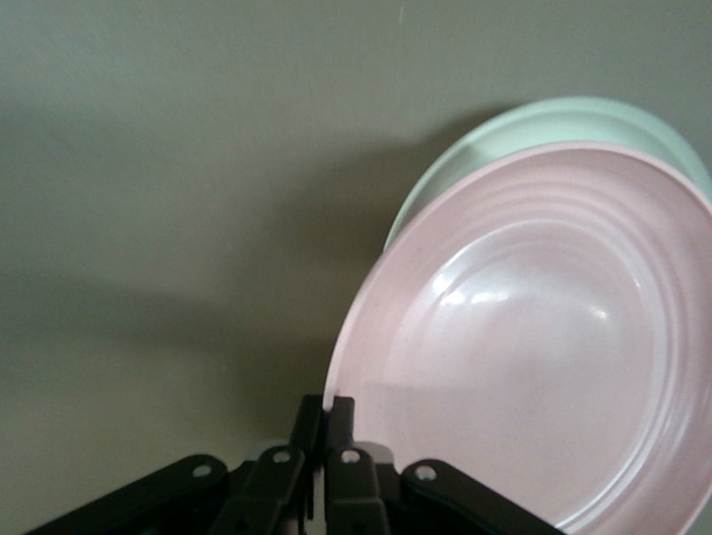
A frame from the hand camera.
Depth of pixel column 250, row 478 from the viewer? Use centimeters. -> Close to 10.8 centimeters.
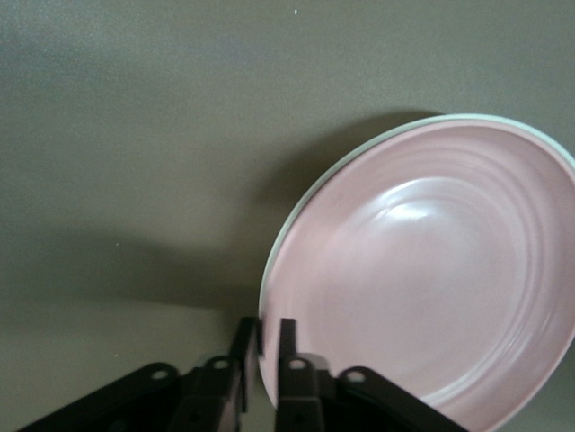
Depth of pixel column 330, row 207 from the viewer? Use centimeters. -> Close to 16.2 centimeters.
